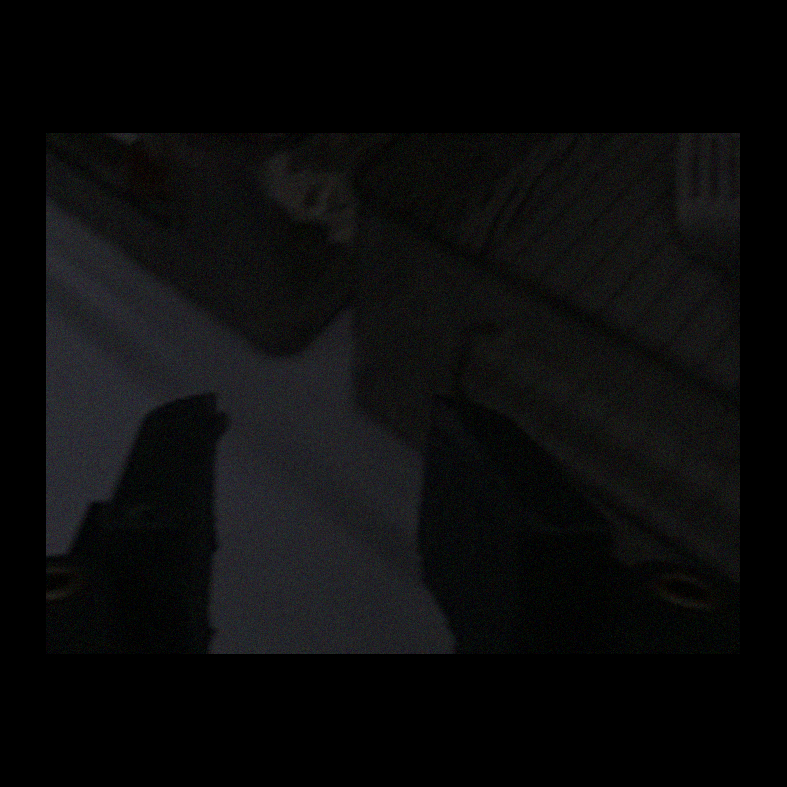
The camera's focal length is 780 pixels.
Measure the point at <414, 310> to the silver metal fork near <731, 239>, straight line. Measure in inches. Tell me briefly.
My estimate is 5.4 inches.
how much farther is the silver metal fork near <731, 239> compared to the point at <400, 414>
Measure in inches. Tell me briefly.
Roughly 2.2 inches farther from the camera.
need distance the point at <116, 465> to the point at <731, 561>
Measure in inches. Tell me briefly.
Roughly 6.1 inches.
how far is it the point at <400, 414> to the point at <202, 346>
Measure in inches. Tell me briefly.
Estimated: 2.5 inches.
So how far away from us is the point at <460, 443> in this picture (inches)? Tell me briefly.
Close to 3.6 inches.
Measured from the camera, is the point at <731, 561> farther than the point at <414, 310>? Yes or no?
yes
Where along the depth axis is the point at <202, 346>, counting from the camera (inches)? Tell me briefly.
Looks like 8.9 inches.
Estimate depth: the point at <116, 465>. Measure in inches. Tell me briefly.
Maybe 8.0 inches.
